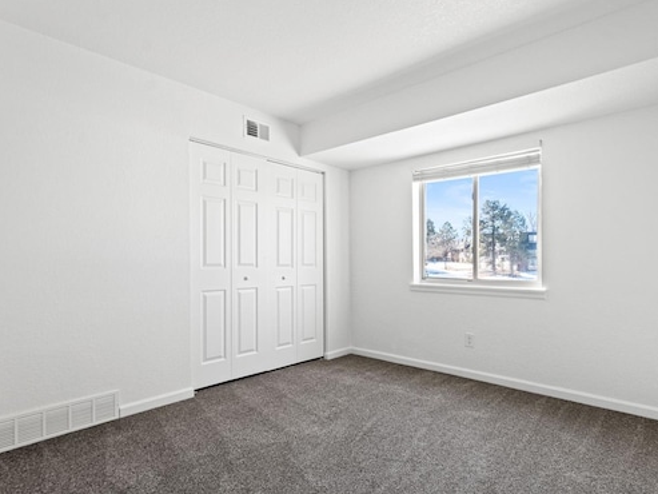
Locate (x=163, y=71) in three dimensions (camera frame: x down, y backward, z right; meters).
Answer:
(-1.34, -3.20, -1.26)

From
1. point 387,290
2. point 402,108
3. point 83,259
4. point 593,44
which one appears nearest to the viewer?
point 593,44

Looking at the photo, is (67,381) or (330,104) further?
(330,104)

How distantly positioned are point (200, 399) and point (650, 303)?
137 inches

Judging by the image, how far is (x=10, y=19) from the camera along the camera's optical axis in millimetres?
2575

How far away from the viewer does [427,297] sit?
13.7 feet

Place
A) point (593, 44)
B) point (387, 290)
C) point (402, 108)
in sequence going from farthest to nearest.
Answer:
point (387, 290) → point (402, 108) → point (593, 44)

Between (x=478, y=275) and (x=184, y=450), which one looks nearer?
(x=184, y=450)

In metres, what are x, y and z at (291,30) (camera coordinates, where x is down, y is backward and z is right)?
(-1.37, -2.61, -0.23)

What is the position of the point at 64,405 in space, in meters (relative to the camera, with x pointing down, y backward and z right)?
(1.04, -2.72, -1.73)

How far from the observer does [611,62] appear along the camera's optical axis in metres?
2.30

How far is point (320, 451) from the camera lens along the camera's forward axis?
236 cm

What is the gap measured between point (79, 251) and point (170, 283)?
2.24 ft

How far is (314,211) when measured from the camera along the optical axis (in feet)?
15.1

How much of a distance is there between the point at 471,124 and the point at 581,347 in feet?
6.48

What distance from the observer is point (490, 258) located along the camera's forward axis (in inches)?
150

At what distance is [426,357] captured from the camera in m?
4.15

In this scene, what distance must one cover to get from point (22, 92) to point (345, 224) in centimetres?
318

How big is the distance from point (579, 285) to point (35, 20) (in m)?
4.17

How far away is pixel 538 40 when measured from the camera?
8.50ft

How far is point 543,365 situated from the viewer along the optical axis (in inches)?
130

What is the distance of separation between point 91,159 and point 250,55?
133 centimetres

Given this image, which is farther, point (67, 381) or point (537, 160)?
point (537, 160)
